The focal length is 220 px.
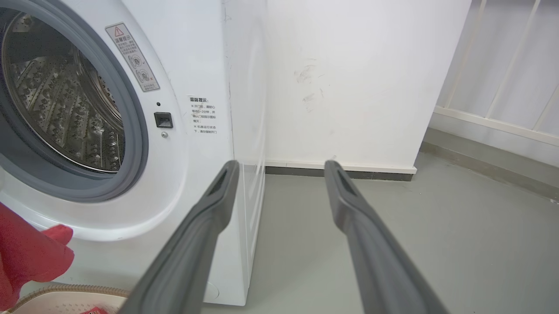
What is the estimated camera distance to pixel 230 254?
1.344 feet

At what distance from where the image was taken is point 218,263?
0.426 meters

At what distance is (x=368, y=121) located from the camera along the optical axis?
2.968 ft

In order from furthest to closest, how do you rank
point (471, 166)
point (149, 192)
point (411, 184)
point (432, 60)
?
point (471, 166)
point (411, 184)
point (432, 60)
point (149, 192)

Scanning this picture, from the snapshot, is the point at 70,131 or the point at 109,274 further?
the point at 70,131

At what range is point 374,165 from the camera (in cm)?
99.9

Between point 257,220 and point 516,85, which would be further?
point 516,85

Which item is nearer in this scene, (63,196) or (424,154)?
(63,196)

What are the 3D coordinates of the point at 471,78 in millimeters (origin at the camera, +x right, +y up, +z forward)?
(1157, 460, 1262)

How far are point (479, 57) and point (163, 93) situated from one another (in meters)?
1.680

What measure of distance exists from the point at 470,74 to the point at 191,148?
1663 mm

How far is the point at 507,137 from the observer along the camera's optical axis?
1.221 metres

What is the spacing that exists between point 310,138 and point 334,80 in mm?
259

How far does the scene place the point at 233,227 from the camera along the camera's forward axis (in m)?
0.372

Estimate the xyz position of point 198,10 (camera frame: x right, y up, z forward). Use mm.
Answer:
(-82, 149, 220)

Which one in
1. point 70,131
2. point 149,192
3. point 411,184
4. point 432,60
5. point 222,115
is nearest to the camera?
point 222,115

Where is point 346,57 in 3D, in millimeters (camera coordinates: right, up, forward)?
(251, 360, 795)

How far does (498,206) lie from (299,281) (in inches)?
35.87

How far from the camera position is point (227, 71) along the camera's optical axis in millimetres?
252

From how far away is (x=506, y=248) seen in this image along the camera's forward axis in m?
0.680

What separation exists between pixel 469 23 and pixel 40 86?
6.199 feet

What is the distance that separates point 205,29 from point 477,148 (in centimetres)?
159.2

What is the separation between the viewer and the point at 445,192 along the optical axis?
3.119 ft
